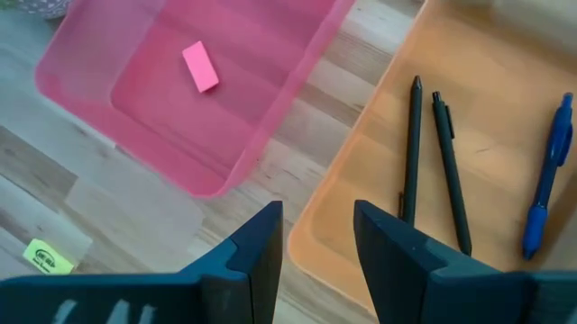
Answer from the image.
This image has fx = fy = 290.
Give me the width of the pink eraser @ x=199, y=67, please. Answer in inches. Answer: about 0.9 in
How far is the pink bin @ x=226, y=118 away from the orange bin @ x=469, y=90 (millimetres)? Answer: about 224 mm
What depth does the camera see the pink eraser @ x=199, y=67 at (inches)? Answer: about 11.1 in
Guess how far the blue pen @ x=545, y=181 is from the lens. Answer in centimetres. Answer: about 24.0 cm
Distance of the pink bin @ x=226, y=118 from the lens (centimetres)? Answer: about 28.5 cm
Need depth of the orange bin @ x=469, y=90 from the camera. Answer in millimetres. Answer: about 259 mm
